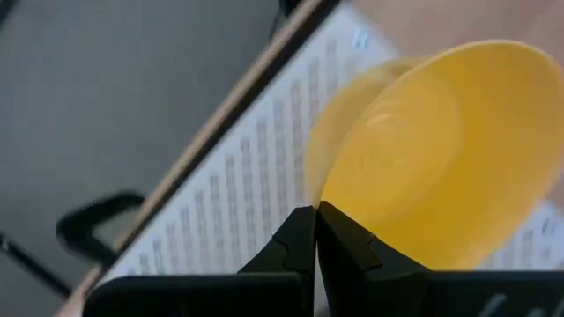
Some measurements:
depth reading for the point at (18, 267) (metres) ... 1.248
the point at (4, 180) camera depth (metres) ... 1.216
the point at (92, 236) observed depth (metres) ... 0.314
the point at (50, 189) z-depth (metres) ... 1.203
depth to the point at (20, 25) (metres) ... 1.129
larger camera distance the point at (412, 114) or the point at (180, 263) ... point at (180, 263)
